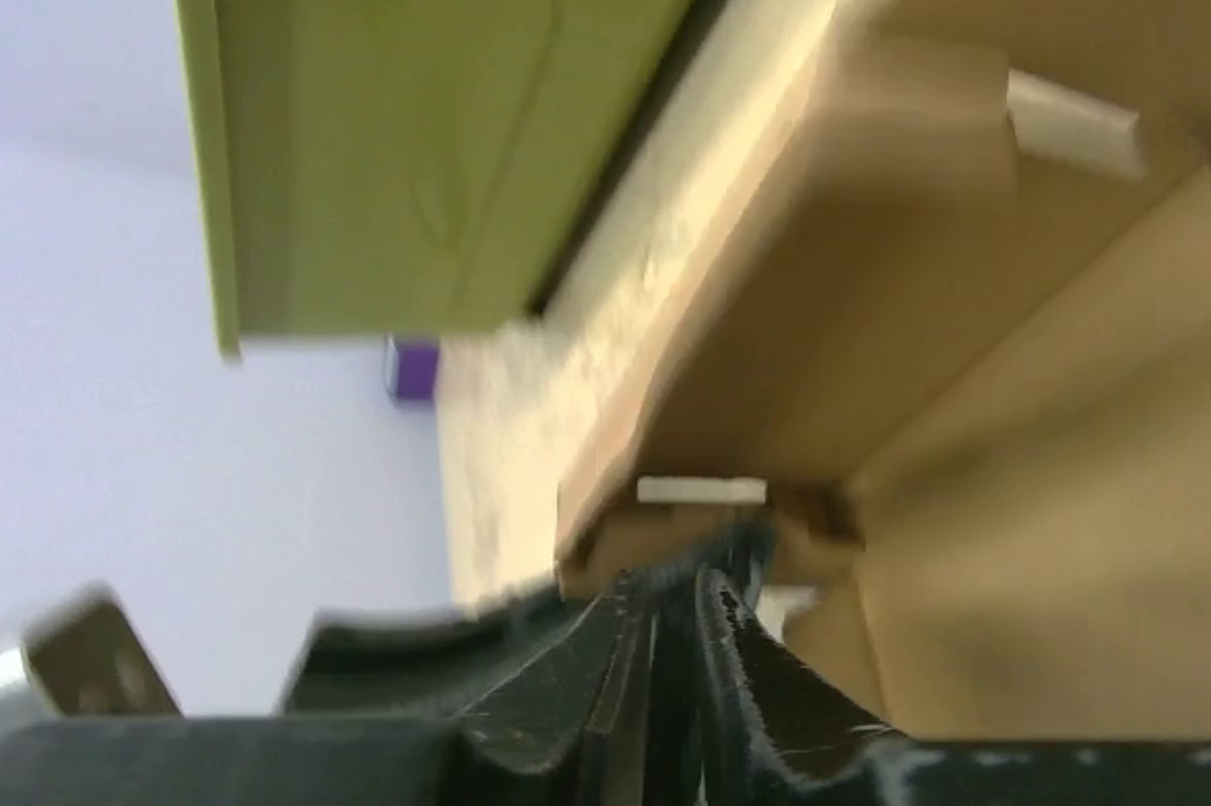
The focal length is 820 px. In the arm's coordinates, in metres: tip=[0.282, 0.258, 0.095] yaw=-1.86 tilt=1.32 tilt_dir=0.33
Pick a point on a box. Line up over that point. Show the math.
Box: pixel (983, 312)
Where the gripper would land: (1001, 575)
Error right in the picture: about 0.014 m (as if seen from straight overhead; perspective puts the point's pixel left of the landing spot)
Error up in the picture: about 0.054 m
Picture right, in the arm's axes = (cos(yaw), sin(yaw)) = (cos(-1.86), sin(-1.86)) = (-0.285, -0.958)
Picture up, in the arm's axes = (-sin(yaw), cos(yaw)) = (0.958, -0.285)
Move = error right * picture right + error up * picture up = 0.014 * (-0.285, -0.958) + 0.054 * (0.958, -0.285) = (0.048, -0.029) m
Goal = tip + move = (0.282, 0.258) + (0.048, -0.029) = (0.330, 0.229) m
Distance to move = sqrt(0.048^2 + (-0.029)^2) = 0.056 m
Lined up to begin with (within 0.02 m)? 0.056 >= 0.02, so no
